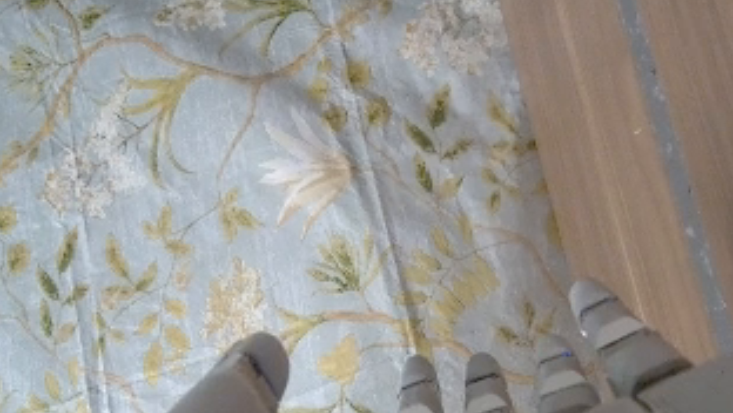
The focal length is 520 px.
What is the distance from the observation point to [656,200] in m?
0.27

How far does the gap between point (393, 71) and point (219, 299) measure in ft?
0.92

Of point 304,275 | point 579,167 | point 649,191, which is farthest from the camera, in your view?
point 304,275

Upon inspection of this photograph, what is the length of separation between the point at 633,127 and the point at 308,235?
0.31 metres

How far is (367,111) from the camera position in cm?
55.4

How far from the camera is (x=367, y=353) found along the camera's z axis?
0.46 m

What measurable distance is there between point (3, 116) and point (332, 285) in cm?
46.2

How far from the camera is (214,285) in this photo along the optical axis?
1.761 ft

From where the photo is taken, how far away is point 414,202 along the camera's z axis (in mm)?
508

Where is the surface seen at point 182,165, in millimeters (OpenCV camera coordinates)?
(-195, -35, 585)

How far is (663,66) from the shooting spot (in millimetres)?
242

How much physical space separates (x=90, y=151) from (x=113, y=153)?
31mm

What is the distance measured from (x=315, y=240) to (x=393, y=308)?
0.10m

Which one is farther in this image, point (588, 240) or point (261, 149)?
point (261, 149)

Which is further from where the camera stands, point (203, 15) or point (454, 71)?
point (203, 15)

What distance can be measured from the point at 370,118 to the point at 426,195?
0.10 meters

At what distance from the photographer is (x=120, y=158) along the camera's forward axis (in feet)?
2.01

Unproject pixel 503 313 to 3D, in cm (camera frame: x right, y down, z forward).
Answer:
(12.5, 9.0, 45.8)

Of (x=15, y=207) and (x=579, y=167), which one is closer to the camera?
(x=579, y=167)

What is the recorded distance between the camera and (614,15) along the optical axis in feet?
0.94

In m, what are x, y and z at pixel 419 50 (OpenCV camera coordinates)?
(0.057, -0.143, 0.571)

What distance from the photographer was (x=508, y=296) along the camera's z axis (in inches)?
18.23

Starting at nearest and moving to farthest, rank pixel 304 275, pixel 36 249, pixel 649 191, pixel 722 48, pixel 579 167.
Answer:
1. pixel 722 48
2. pixel 649 191
3. pixel 579 167
4. pixel 304 275
5. pixel 36 249
